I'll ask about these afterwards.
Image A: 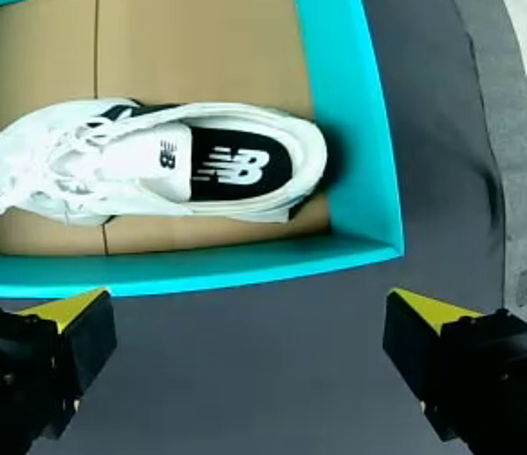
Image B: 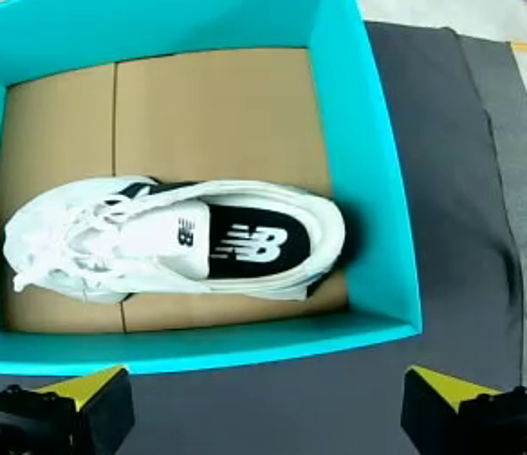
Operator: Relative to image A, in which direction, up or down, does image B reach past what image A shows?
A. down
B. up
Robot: B.
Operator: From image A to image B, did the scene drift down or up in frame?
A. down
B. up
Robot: A.
